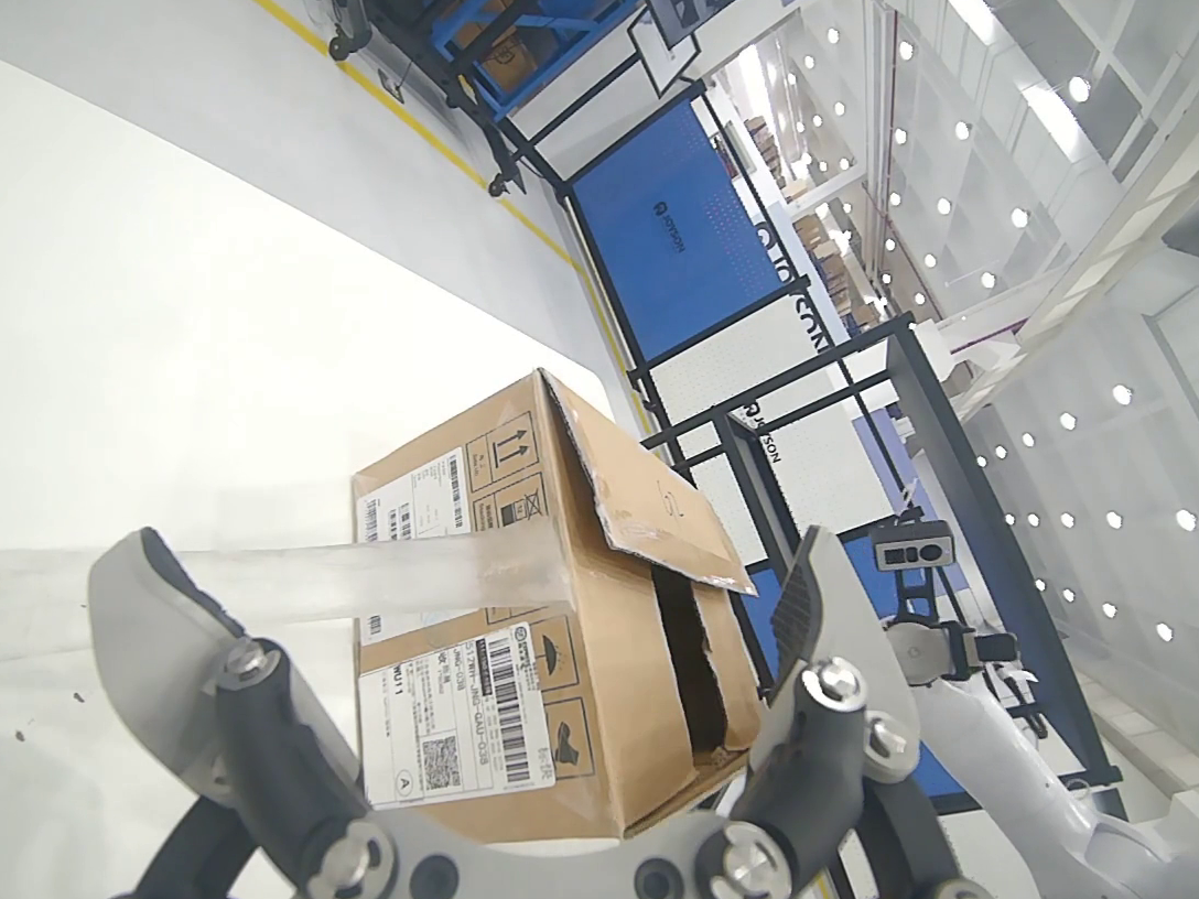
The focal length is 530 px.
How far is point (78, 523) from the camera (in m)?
0.23
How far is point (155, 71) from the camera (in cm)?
115.1
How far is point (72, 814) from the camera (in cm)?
18.6
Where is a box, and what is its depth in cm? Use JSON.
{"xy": [617, 705], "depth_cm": 23.1}
